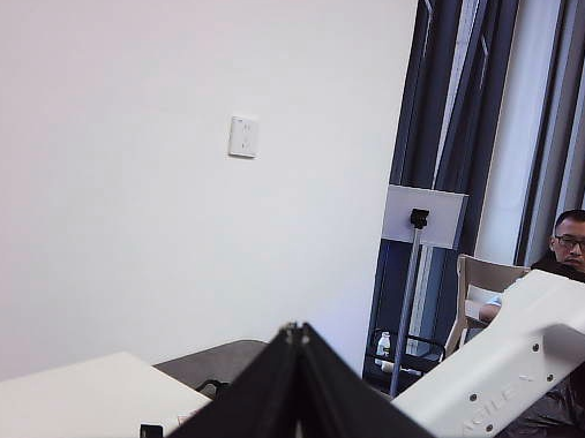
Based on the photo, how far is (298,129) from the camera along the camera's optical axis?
1.394 metres

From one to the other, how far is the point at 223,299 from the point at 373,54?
0.879 metres

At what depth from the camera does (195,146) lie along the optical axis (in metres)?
1.123

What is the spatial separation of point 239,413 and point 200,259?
1.126m

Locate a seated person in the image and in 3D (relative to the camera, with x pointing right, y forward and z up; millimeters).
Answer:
(577,247), at (1144, 2102, -114)

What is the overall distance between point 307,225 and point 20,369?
83.9 centimetres

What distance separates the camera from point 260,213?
1336 mm

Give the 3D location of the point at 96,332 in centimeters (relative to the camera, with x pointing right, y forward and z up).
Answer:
(-37.3, 99.8, -21.7)

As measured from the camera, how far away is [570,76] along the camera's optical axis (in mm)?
3270

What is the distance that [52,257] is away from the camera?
90.2cm

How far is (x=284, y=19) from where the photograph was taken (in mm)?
1273

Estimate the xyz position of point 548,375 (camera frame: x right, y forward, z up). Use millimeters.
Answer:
(156, 317, -95)

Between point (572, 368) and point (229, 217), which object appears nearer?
point (572, 368)

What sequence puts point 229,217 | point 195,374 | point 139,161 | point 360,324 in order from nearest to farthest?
point 139,161 → point 195,374 → point 229,217 → point 360,324

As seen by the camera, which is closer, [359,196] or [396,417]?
[396,417]

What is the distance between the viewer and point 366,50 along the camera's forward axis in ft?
5.185

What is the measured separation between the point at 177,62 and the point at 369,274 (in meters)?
1.120

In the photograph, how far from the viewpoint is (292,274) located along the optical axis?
4.928 ft
